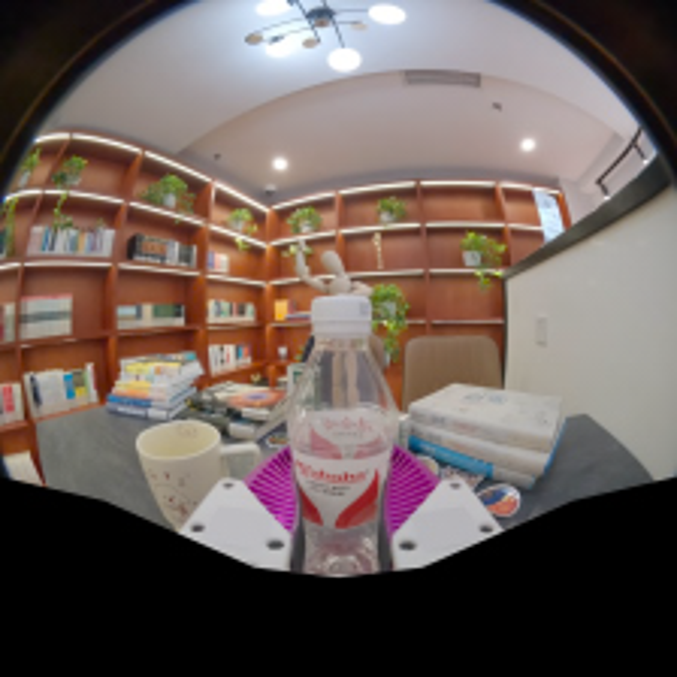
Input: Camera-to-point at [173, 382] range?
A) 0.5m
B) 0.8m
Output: A
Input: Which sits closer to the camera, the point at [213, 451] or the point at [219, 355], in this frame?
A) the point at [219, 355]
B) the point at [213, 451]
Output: B
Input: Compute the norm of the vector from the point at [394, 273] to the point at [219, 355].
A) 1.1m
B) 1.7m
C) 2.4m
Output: B
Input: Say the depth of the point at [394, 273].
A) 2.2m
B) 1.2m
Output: A
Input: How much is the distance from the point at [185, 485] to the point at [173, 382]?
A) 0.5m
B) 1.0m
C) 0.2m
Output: A
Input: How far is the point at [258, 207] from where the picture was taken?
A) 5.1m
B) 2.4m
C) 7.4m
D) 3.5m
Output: B
